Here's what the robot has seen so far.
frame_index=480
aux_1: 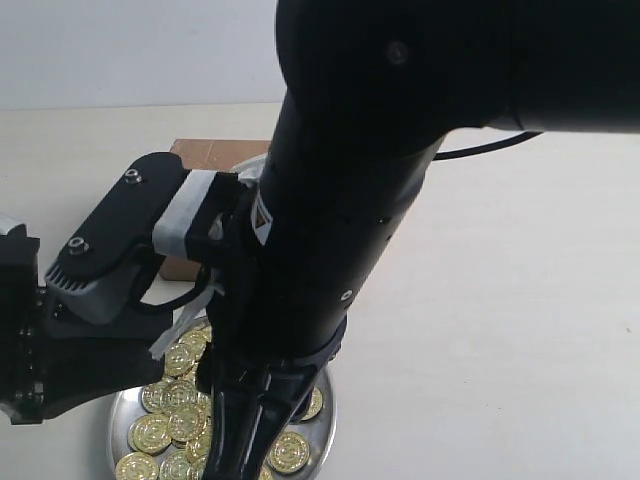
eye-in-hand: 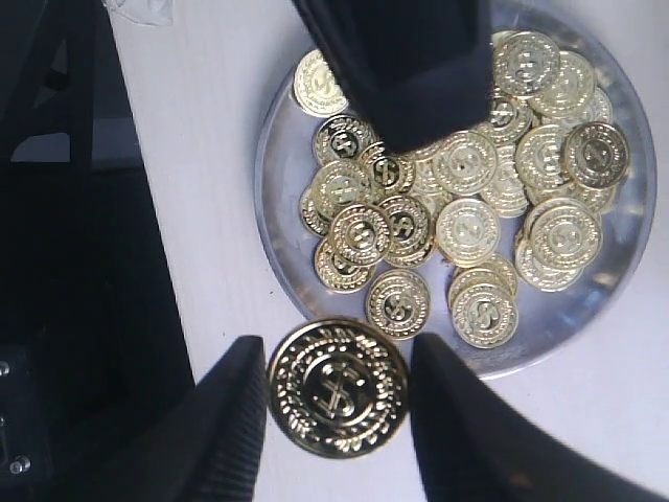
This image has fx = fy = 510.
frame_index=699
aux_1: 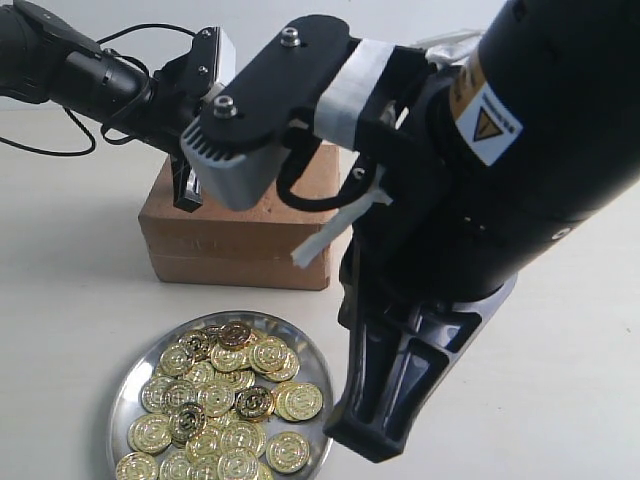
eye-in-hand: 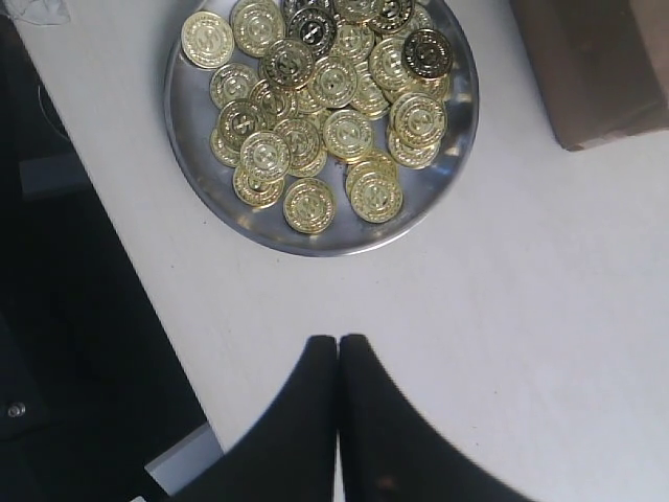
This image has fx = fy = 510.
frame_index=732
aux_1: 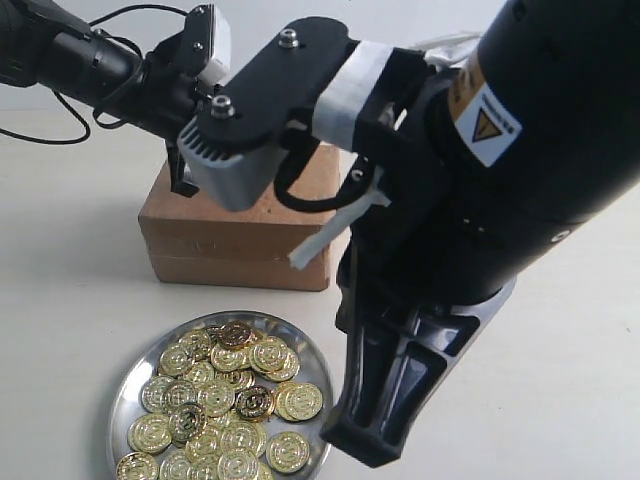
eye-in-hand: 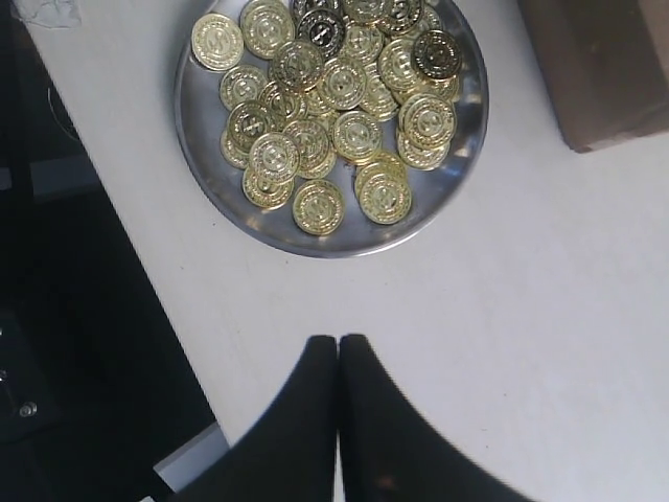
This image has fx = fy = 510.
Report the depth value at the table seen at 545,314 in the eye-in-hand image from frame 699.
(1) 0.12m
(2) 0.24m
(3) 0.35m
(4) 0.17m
(3)
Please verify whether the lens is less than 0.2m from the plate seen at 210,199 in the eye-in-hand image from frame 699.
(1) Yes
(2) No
(2)
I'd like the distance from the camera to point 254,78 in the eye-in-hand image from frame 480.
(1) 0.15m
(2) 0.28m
(2)
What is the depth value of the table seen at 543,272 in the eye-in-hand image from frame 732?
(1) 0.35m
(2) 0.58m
(1)
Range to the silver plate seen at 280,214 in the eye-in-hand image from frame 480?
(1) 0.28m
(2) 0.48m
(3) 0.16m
(1)
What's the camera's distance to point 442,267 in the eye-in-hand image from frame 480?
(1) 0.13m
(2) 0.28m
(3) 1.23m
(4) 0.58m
(2)
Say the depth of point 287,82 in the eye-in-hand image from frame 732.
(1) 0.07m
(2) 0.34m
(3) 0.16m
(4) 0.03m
(2)
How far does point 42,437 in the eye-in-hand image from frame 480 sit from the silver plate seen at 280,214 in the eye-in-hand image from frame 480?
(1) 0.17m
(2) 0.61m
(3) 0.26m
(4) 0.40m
(1)
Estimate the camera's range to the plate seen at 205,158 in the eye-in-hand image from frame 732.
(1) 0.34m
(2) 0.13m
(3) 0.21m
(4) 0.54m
(1)
